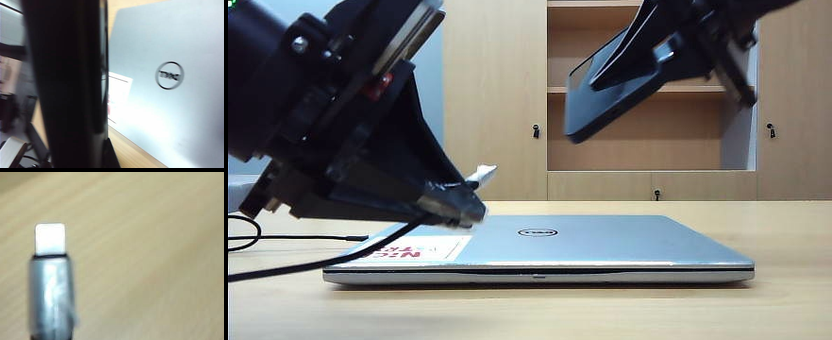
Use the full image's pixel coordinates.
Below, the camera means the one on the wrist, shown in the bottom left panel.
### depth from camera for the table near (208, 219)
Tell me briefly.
Maybe 26cm.

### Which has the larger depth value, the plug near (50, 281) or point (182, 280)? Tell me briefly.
Point (182, 280), by depth.

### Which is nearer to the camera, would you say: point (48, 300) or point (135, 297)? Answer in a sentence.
It's point (48, 300).

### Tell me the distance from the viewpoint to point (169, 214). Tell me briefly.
About 24cm from the camera.

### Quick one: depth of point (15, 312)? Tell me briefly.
Approximately 17cm.

